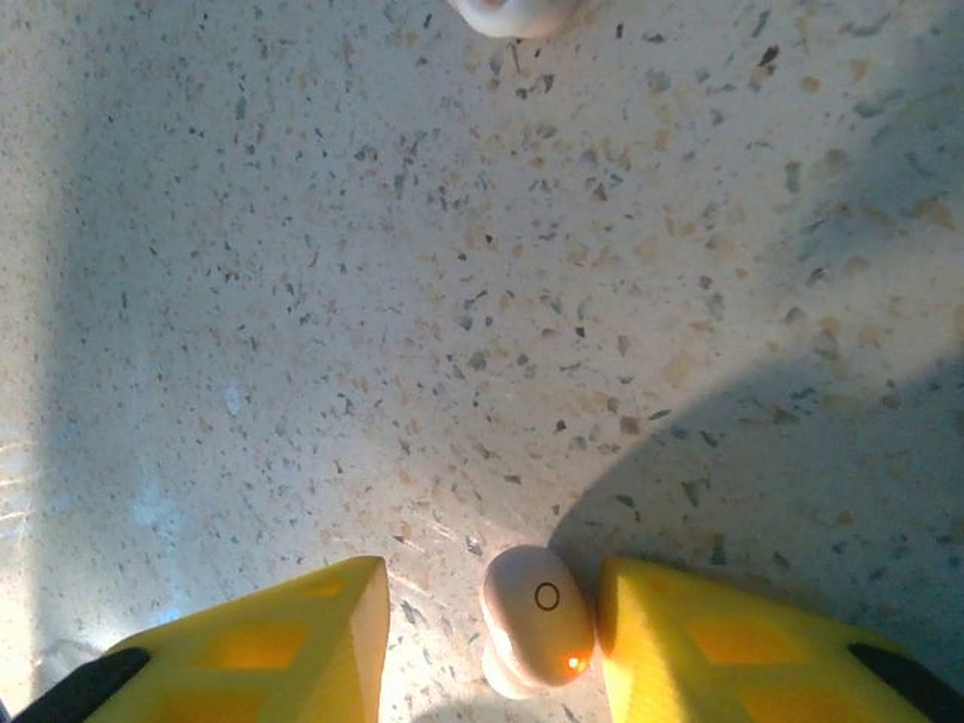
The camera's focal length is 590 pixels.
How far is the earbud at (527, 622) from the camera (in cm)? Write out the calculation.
Physical span: about 1.7 cm
Edges: (485, 624), (593, 619)
Span in the image = sqrt((593 - 485)^2 + (624 - 619)^2) = 108 px
Depth = focal length * physical span / span in the image = 590 * 1.7 / 108 = 9.3 cm
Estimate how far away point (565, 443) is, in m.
0.10
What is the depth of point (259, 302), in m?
0.14
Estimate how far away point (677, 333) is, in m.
0.08
